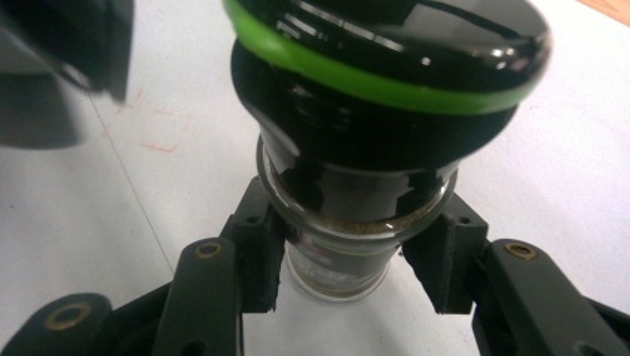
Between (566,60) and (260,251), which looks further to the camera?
(566,60)

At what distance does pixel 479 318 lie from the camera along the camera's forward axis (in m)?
0.070

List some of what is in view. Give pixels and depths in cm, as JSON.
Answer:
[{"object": "jar", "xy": [338, 245], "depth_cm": 7.0}]

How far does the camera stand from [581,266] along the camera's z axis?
0.130 meters

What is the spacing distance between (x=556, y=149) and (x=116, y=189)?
0.701 ft

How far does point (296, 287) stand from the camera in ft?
0.417

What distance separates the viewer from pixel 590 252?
13.3 cm

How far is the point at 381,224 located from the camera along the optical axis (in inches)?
2.68

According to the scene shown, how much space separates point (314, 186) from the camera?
63 millimetres

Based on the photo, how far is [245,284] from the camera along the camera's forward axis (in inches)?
2.90

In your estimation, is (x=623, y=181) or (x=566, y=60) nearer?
(x=623, y=181)

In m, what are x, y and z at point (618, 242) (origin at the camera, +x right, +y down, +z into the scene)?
(0.128, 0.027, 0.135)

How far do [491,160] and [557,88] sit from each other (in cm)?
7.0

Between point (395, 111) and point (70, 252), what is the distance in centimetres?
15.1

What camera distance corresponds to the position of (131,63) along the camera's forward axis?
7.56 inches

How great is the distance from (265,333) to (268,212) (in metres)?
0.064

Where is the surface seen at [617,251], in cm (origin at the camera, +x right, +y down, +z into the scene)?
(12.6, 3.0, 13.3)

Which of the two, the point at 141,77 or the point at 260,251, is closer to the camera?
the point at 260,251
